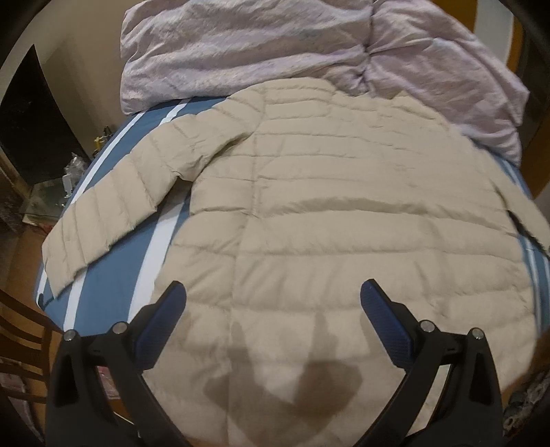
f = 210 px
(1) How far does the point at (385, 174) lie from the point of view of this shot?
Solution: 8.5 inches
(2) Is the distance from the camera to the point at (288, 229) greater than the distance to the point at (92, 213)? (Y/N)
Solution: N
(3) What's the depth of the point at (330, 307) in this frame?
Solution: 6.2 inches
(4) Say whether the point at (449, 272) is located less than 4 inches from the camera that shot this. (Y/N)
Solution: N
